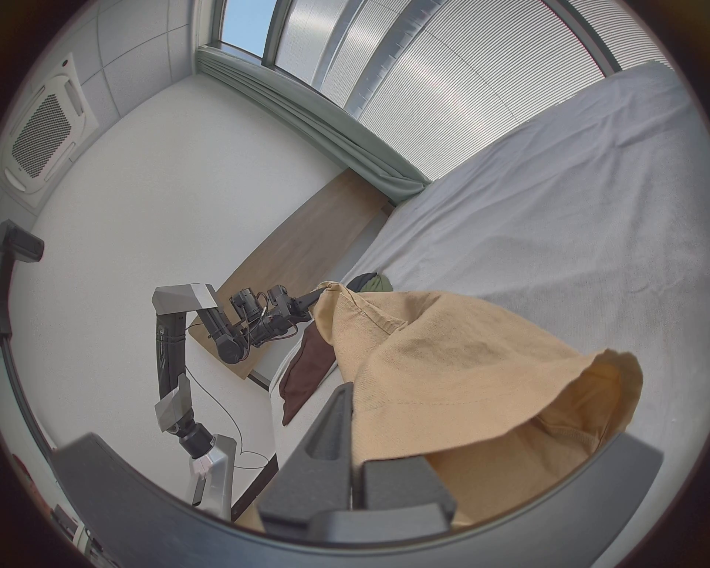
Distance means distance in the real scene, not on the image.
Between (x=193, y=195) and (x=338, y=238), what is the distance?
0.96 m

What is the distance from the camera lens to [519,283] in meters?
0.20

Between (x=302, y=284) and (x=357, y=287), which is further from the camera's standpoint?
(x=302, y=284)

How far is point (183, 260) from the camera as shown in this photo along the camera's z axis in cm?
83.9

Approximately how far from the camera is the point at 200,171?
3.023 feet

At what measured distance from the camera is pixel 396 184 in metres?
1.15

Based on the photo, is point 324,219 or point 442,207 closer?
point 442,207

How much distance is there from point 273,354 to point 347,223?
89.5cm

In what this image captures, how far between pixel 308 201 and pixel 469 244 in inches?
41.00

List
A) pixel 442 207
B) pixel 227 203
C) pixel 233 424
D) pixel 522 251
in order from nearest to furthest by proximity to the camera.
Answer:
pixel 522 251 < pixel 442 207 < pixel 233 424 < pixel 227 203

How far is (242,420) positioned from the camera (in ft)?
2.54

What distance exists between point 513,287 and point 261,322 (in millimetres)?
453

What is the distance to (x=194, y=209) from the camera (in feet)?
2.92

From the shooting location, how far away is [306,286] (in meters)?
1.04

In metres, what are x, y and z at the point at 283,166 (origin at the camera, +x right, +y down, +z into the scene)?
(-0.493, -0.821, 1.168)

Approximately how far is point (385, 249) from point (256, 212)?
81.7 cm

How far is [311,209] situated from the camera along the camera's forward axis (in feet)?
3.73

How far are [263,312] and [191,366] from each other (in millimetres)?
774

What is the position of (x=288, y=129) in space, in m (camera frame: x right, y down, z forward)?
(-0.526, -1.249, 1.237)

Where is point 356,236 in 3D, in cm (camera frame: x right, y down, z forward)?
(1.6, -31.1, 122.3)

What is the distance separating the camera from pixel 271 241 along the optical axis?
3.326 feet

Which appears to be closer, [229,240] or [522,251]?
[522,251]

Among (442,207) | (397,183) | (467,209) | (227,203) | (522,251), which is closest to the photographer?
(522,251)
